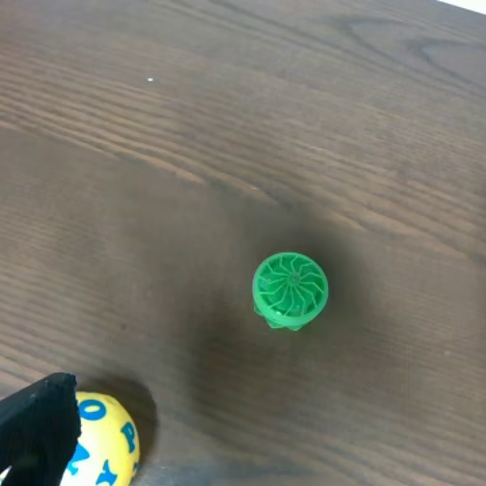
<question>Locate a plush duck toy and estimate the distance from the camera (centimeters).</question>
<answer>Not visible</answer>
<question>the green round toy, width
No need to be exact.</question>
<answer>5 cm</answer>
